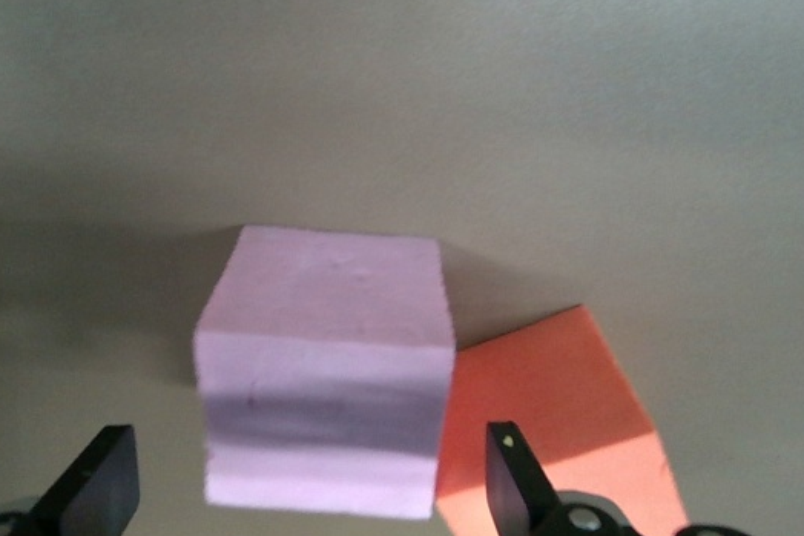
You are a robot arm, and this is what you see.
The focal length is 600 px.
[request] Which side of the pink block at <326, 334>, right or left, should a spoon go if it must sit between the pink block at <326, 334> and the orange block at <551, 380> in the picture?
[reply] right
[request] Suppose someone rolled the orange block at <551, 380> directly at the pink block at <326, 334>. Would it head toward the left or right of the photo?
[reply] left
